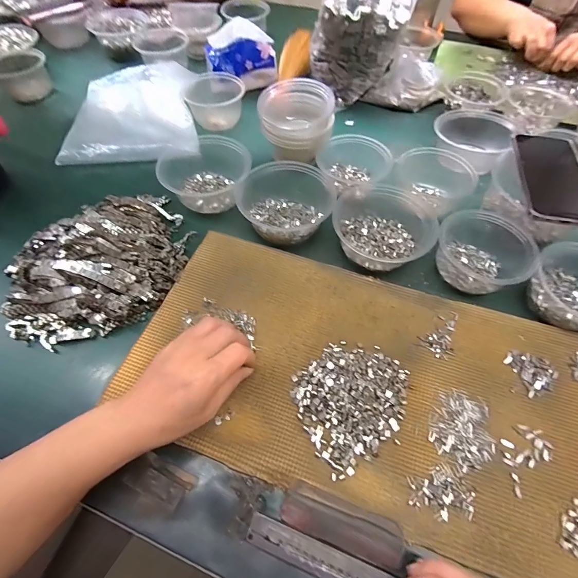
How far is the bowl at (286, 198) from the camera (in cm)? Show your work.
Opposite edges: (236, 202), (335, 202)
Real span ≈ 14.2 cm
Span in pixels = 335 − 236 = 99 px
Focal length ≈ 310 px
Depth = focal length × real span / span in pixels = 310 × 14.2 / 99 = 44.5 cm
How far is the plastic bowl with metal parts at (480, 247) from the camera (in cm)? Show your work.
Opposite edges: (435, 253), (539, 253)
Real span ≈ 13.5 cm
Span in pixels = 539 − 435 = 104 px
Depth = focal length × real span / span in pixels = 310 × 13.5 / 104 = 40.2 cm
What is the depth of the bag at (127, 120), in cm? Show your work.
Opposite edges: (59, 149), (198, 149)
Real span ≈ 26.9 cm
Span in pixels = 198 − 59 = 139 px
Depth = focal length × real span / span in pixels = 310 × 26.9 / 139 = 60.0 cm
